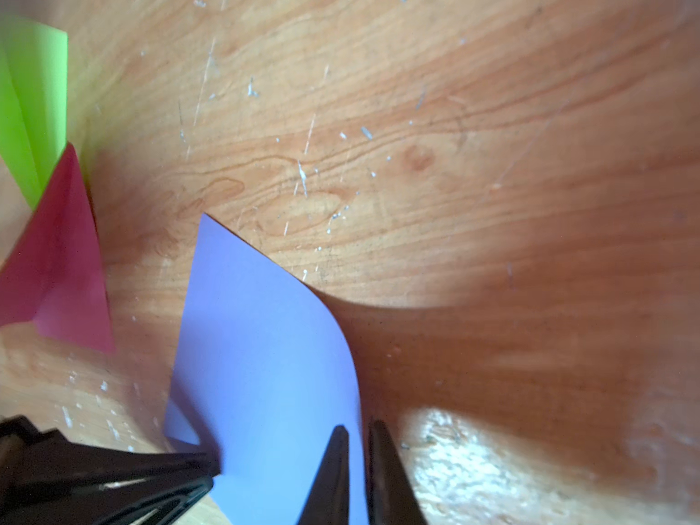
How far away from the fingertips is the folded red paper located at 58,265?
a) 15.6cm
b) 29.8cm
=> b) 29.8cm
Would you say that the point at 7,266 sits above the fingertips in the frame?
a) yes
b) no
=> a) yes
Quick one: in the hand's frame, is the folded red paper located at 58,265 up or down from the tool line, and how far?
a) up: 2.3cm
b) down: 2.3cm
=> b) down: 2.3cm
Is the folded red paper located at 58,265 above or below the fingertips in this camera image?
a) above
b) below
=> a) above
